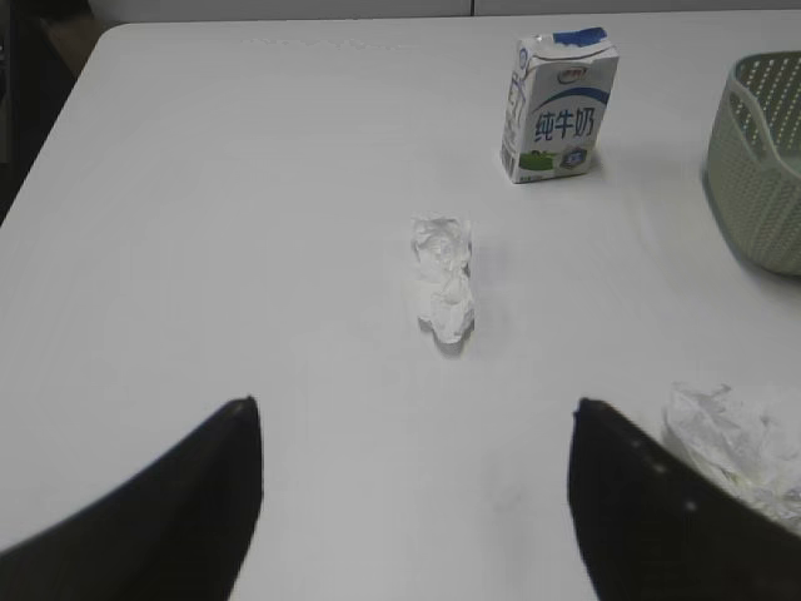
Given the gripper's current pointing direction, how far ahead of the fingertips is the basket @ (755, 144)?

32.0 cm

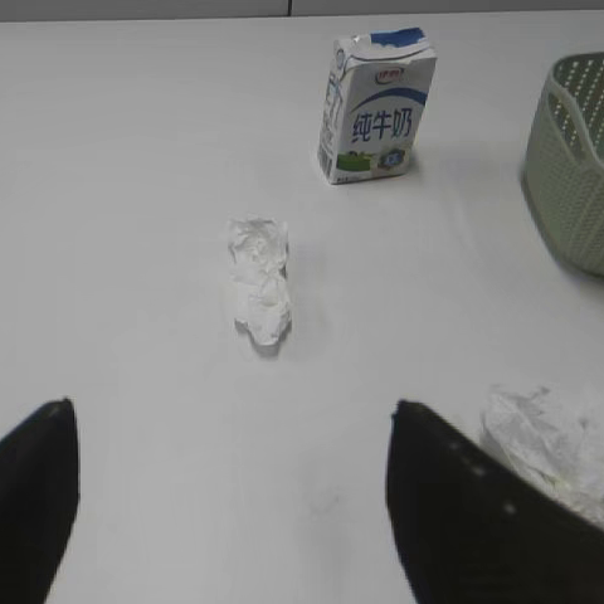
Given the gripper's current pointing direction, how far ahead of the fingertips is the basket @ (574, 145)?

33.7 cm

